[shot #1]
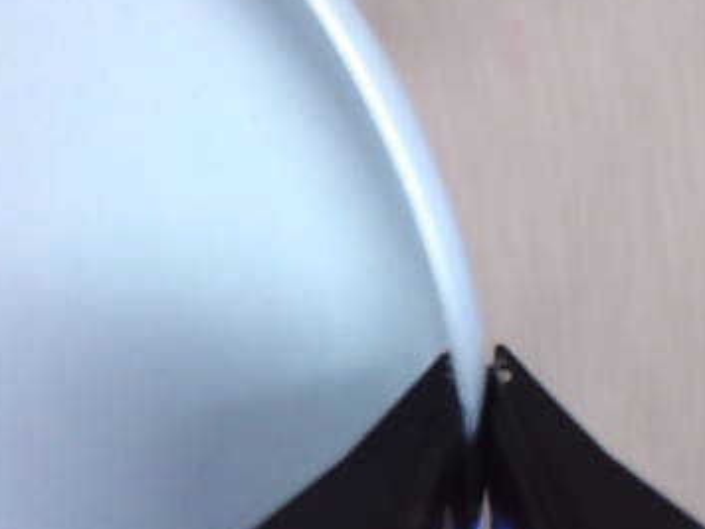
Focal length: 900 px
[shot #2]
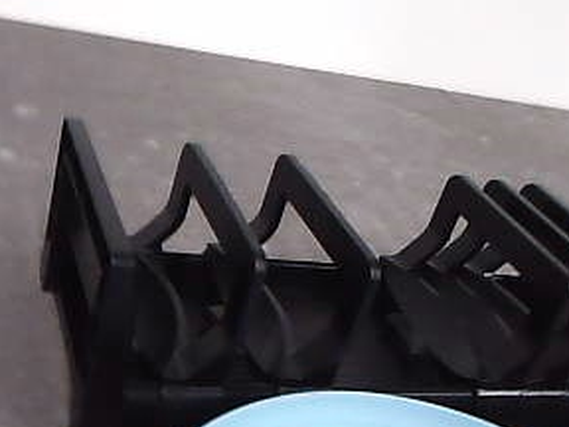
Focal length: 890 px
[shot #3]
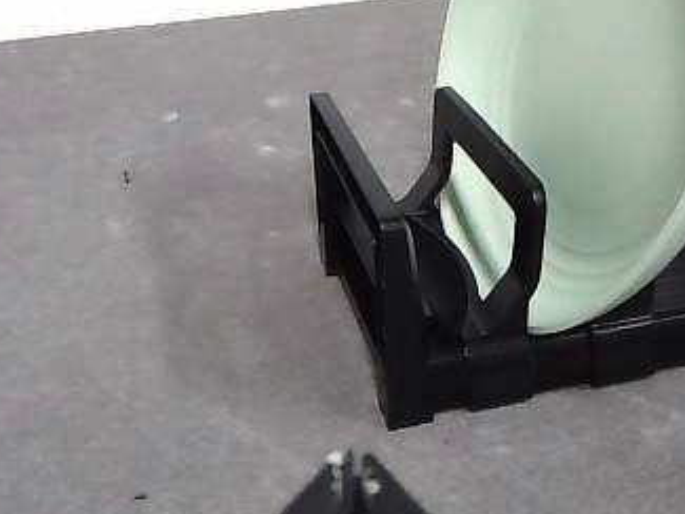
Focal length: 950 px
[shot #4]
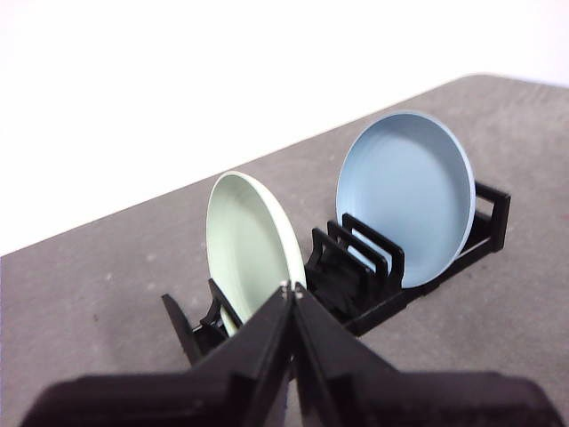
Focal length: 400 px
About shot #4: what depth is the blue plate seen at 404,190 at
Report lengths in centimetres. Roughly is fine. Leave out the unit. 49
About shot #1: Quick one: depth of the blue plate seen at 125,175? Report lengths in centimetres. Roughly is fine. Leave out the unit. 16
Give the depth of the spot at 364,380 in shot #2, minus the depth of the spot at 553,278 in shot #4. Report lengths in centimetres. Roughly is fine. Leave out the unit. -10
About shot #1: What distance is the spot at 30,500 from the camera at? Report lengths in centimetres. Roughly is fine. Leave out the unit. 20
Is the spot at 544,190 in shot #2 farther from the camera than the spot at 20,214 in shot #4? no
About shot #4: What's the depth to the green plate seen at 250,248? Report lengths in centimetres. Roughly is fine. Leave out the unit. 43
